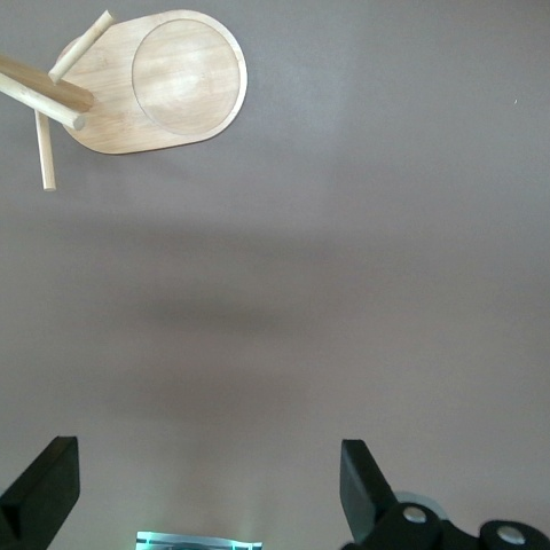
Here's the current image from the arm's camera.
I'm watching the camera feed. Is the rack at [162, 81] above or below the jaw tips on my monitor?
Above.
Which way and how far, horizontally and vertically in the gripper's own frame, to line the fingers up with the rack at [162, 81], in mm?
Left: 78 mm, then up: 252 mm.
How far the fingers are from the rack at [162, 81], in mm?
About 438 mm.
